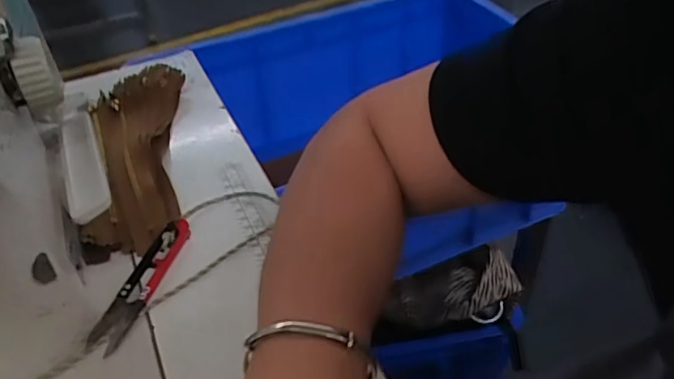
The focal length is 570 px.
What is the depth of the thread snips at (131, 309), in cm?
36.7
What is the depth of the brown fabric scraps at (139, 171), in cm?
46.2
